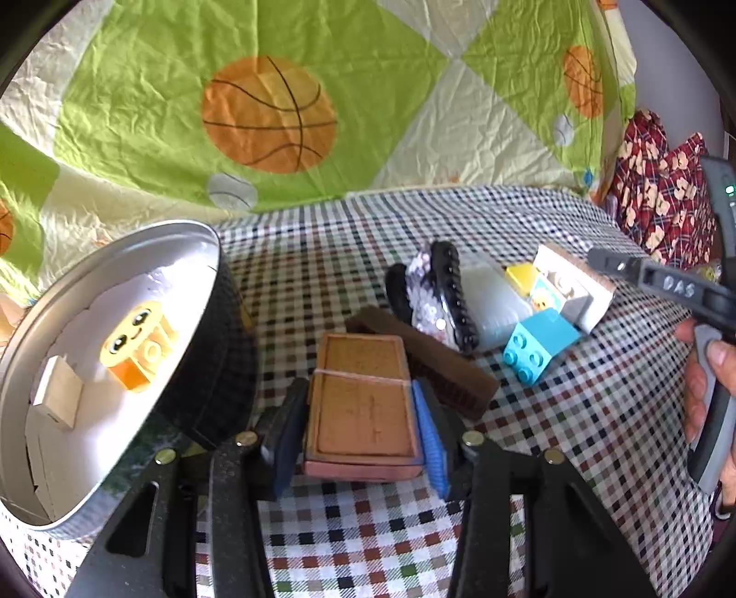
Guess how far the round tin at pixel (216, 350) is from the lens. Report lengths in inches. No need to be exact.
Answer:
about 4 inches
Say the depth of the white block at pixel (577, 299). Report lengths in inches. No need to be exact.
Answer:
about 6 inches
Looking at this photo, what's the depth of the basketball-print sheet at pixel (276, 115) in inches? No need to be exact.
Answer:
about 10 inches
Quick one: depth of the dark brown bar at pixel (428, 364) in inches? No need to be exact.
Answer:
about 6 inches
